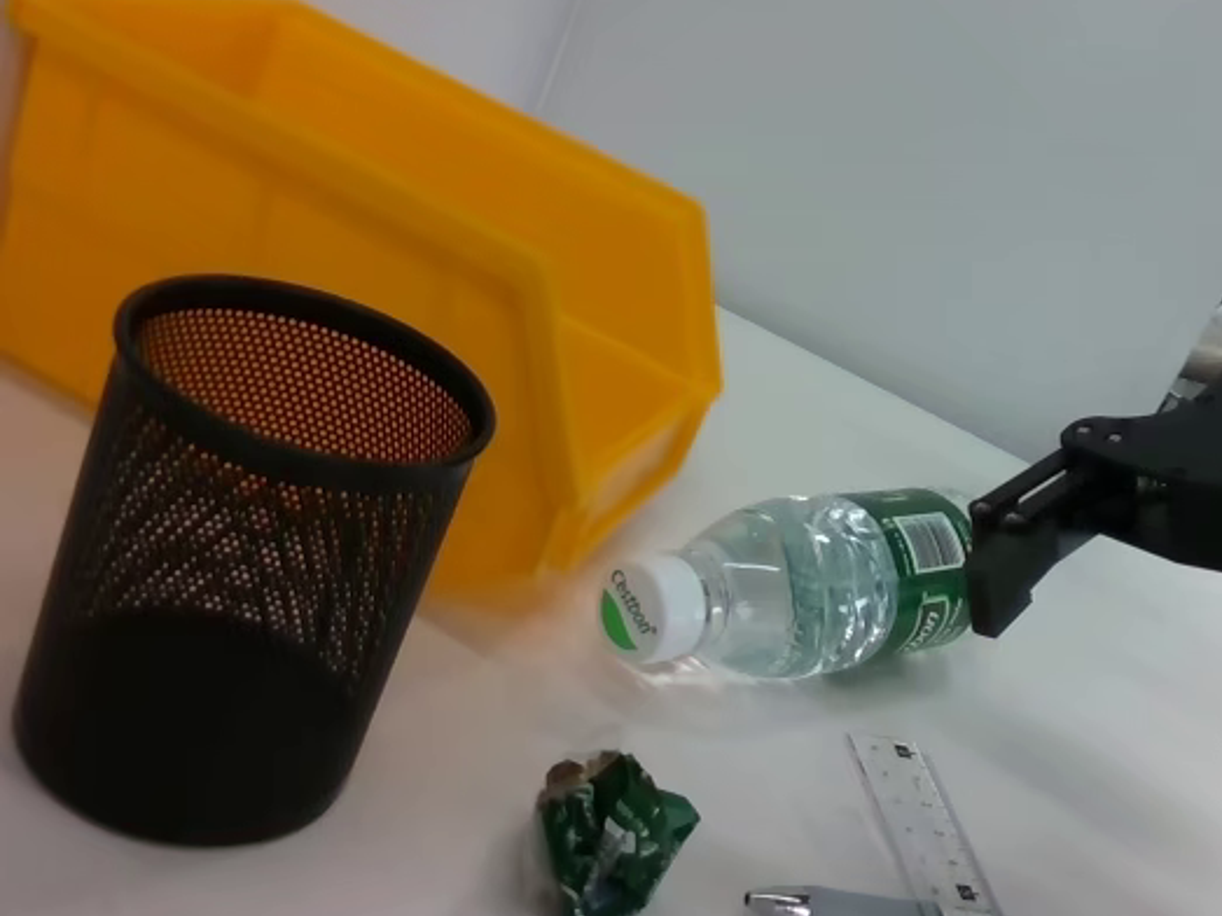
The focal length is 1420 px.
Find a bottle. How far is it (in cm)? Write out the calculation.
Location: (809, 585)
Edge pixels: (779, 499), (791, 681)
Size in pixels = sqrt((791 - 779)^2 + (681 - 499)^2) = 182 px
Actual size ≈ 6.0 cm
Depth = focal length * actual size / size in pixels = 1420 * 6.0 / 182 = 46.8 cm
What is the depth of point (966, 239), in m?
0.803
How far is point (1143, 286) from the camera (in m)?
0.785
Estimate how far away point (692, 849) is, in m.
0.384
